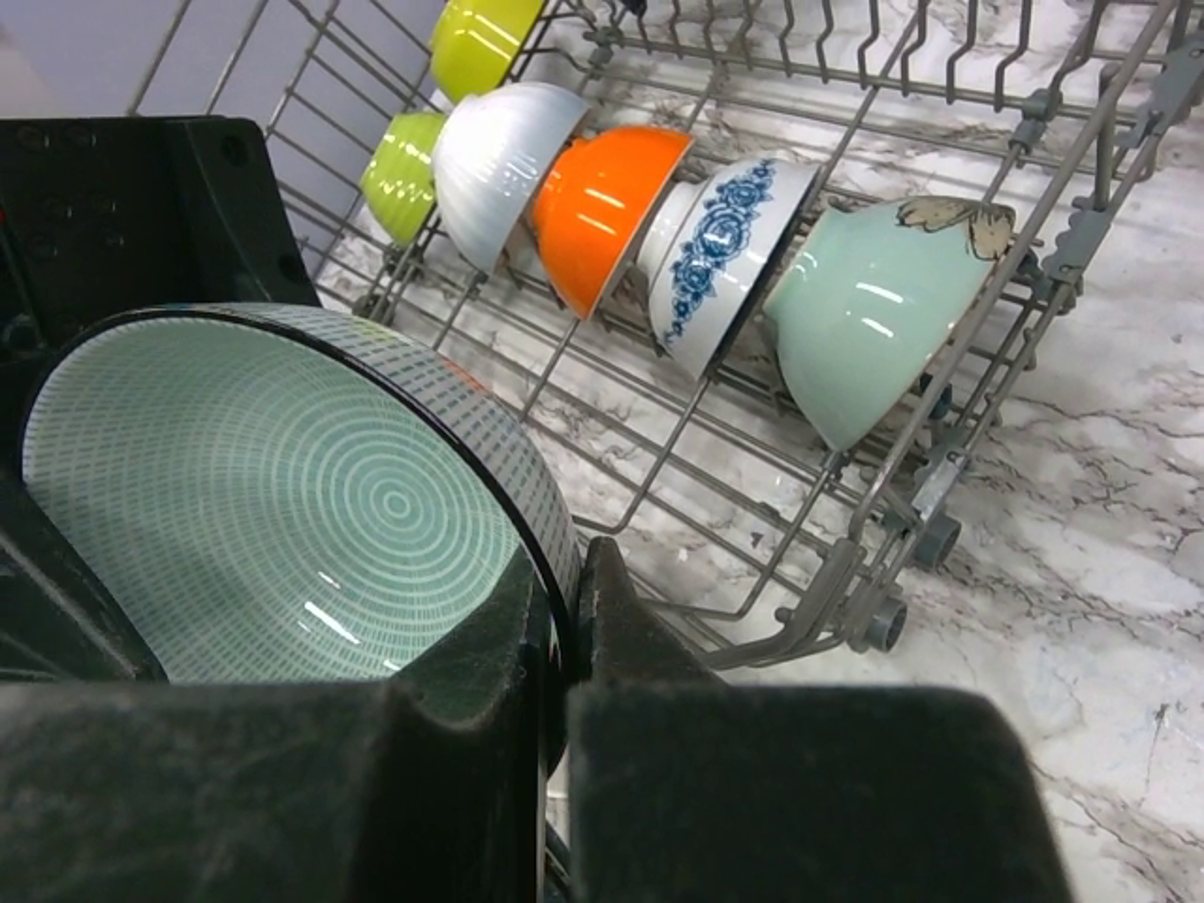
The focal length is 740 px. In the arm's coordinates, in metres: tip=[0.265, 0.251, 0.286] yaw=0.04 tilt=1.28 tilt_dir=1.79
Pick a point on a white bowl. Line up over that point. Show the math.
White bowl: pixel (503, 136)
Spot straight below the gripper: (778, 623)
Offset right in the picture ≈ -0.130 m
Offset up in the picture ≈ 0.276 m
Picture right, in the arm's axes = (cos(yaw), sin(yaw)) = (cos(0.04), sin(0.04)) = (0.999, 0.040)
Picture up, in the arm's axes = (-sin(yaw), cos(yaw)) = (-0.040, 0.999)
Move = offset right · picture right + offset up · picture up = -0.130 · (0.999, 0.040) + 0.276 · (-0.040, 0.999) = (-0.141, 0.271) m
Target = tip + move = (0.265, 0.251) + (-0.141, 0.271) = (0.124, 0.522) m
Distance to move = √((-0.141)² + 0.271²) = 0.305 m
Already lined up (within 0.02 m)? 0.305 ≥ 0.02, so no
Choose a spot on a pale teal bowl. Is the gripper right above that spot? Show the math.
Pale teal bowl: pixel (868, 301)
Spot straight below the gripper: (778, 623)
Offset right in the picture ≈ 0.043 m
Offset up in the picture ≈ 0.116 m
Picture right, in the arm's axes = (cos(yaw), sin(yaw)) = (cos(0.04), sin(0.04)) = (0.999, 0.040)
Picture up, in the arm's axes = (-sin(yaw), cos(yaw)) = (-0.040, 0.999)
Move = offset right · picture right + offset up · picture up = 0.043 · (0.999, 0.040) + 0.116 · (-0.040, 0.999) = (0.038, 0.118) m
Target = tip + move = (0.265, 0.251) + (0.038, 0.118) = (0.303, 0.369) m
Distance to move = √(0.038² + 0.118²) = 0.124 m
Lined up (within 0.02 m)? 0.124 ≥ 0.02, so no
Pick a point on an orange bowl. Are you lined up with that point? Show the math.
Orange bowl: pixel (604, 187)
Spot straight below the gripper: (778, 623)
Offset right in the picture ≈ -0.075 m
Offset up in the picture ≈ 0.228 m
Picture right, in the arm's axes = (cos(yaw), sin(yaw)) = (cos(0.04), sin(0.04)) = (0.999, 0.040)
Picture up, in the arm's axes = (-sin(yaw), cos(yaw)) = (-0.040, 0.999)
Move = offset right · picture right + offset up · picture up = -0.075 · (0.999, 0.040) + 0.228 · (-0.040, 0.999) = (-0.084, 0.225) m
Target = tip + move = (0.265, 0.251) + (-0.084, 0.225) = (0.181, 0.476) m
Distance to move = √((-0.084)² + 0.225²) = 0.240 m
Lined up (within 0.02 m)? 0.240 ≥ 0.02, so no
